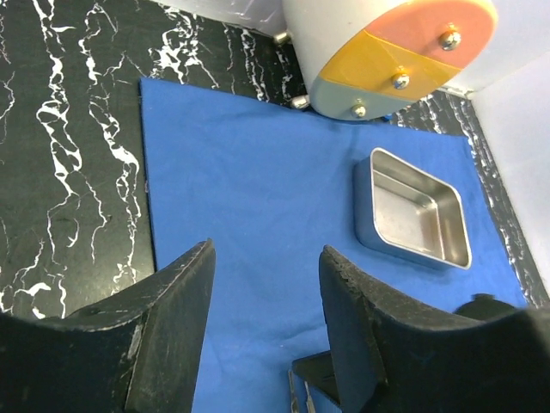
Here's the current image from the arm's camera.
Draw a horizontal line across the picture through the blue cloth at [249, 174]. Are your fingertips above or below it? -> below
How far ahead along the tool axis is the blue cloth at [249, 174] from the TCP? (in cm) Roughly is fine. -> 23
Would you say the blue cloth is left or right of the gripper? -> left
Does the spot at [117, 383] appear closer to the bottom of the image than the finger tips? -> yes
